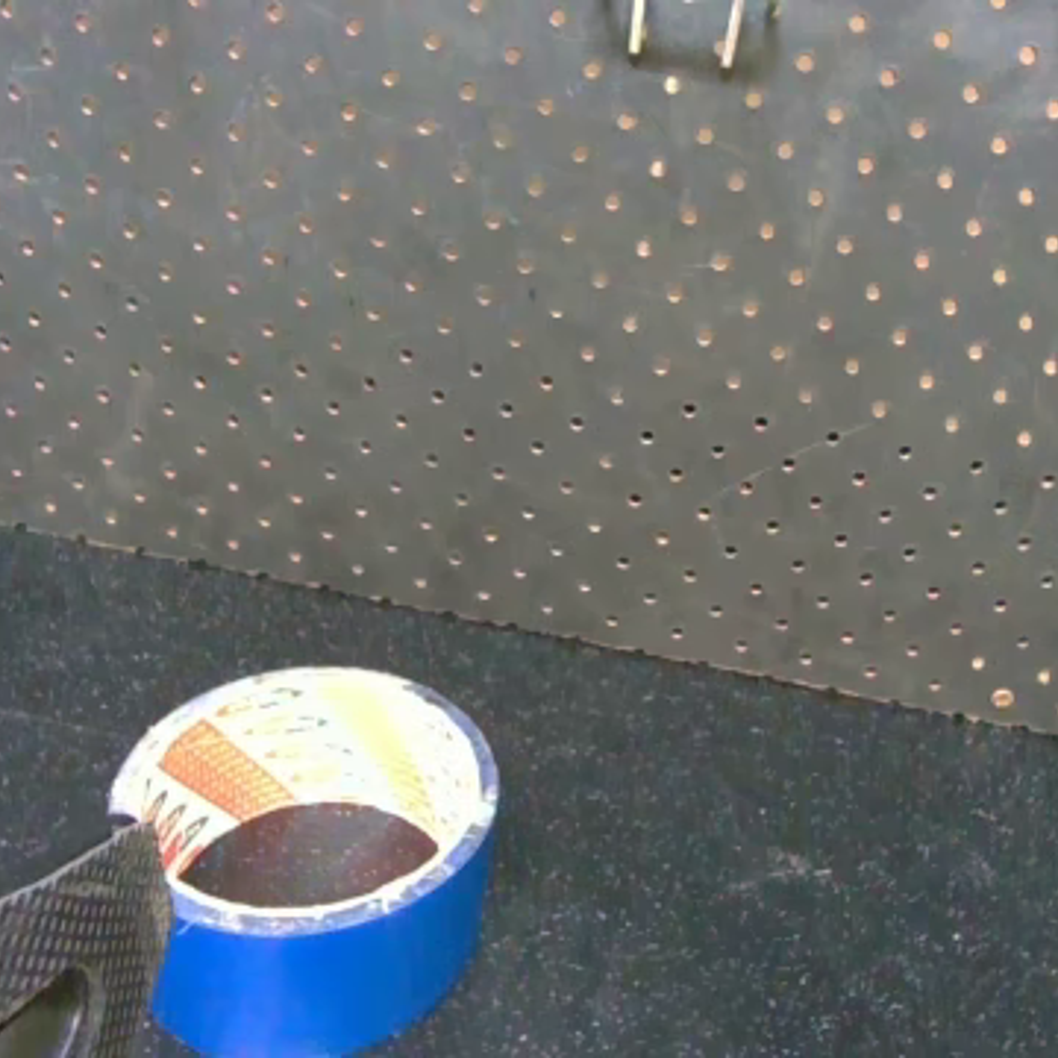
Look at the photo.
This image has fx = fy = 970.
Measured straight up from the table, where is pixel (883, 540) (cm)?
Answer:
6.9
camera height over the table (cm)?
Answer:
23.4
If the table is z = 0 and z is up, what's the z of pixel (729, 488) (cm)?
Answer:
7.7
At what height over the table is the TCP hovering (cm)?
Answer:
15.7
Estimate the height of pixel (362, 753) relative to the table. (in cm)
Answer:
2.2
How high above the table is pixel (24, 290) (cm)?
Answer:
10.0
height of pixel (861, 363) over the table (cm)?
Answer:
13.1
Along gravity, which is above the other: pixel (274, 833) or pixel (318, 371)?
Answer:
pixel (318, 371)
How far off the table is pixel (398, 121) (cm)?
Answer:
18.0
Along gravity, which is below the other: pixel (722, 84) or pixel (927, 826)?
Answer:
pixel (927, 826)
